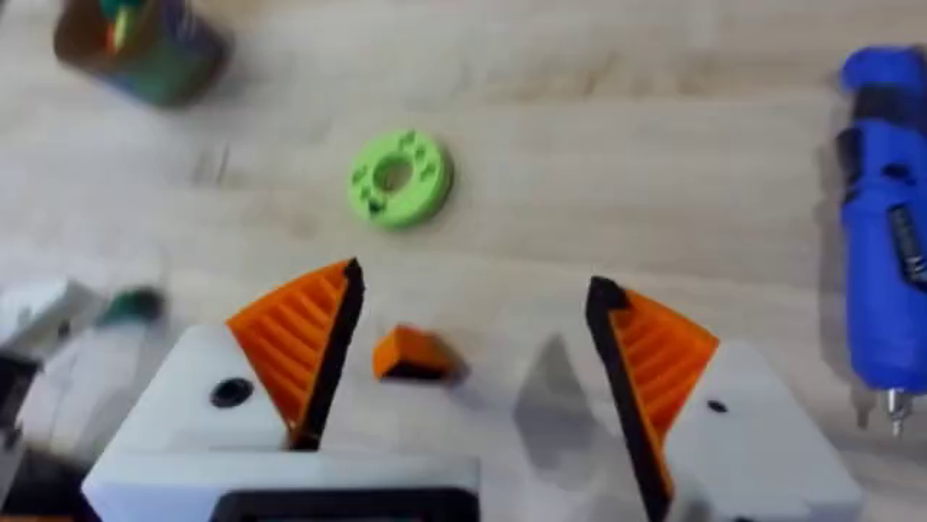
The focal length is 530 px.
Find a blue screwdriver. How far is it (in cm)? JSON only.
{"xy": [884, 74], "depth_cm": 30.8}
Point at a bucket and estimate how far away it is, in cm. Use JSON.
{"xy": [165, 64], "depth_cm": 53.4}
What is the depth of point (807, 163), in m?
0.341
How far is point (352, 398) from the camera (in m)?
0.409
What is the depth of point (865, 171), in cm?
29.7
